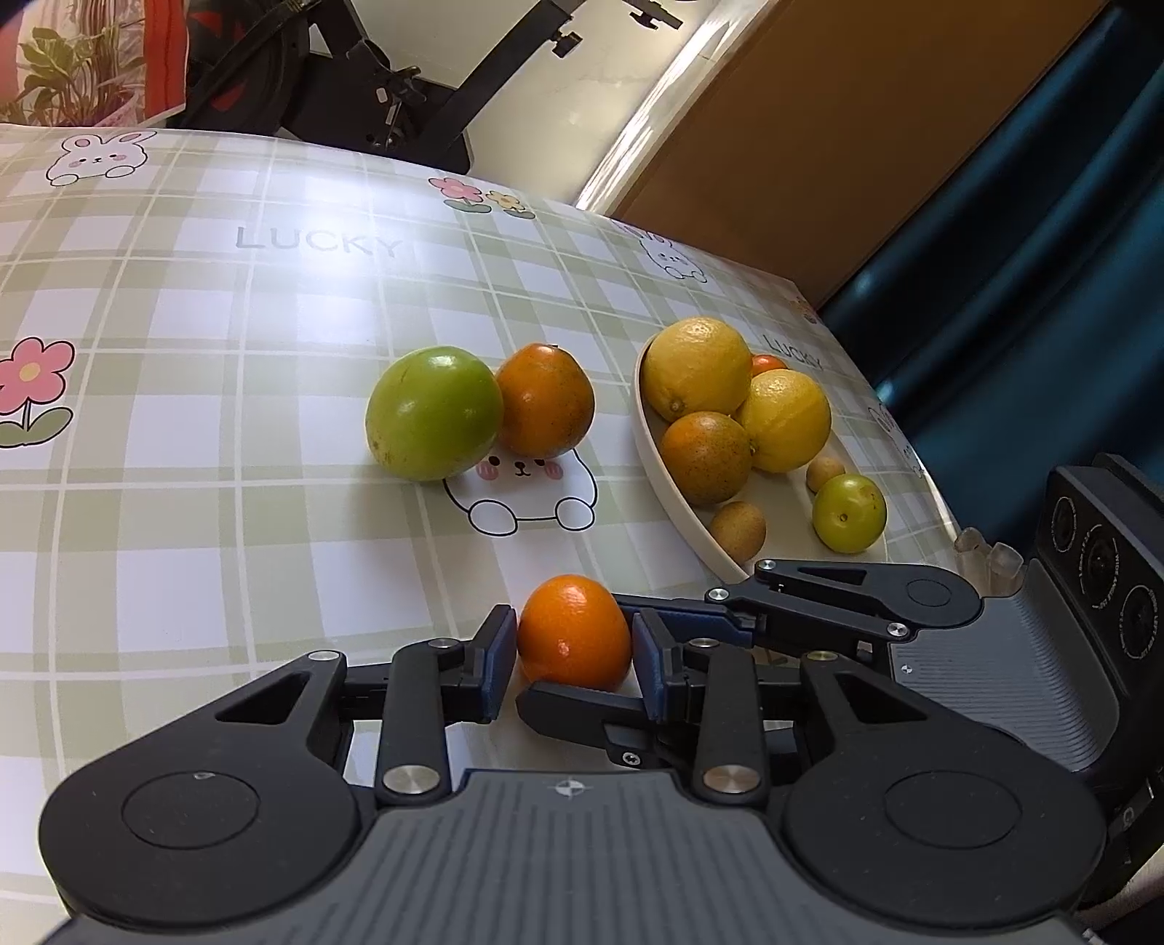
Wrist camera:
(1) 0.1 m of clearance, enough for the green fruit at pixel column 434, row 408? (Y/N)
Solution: Y
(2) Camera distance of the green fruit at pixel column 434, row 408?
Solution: That's 0.165 m.
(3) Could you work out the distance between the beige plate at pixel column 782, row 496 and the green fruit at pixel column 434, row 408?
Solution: About 0.219 m, straight-line.
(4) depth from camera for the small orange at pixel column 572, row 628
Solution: Roughly 0.145 m.
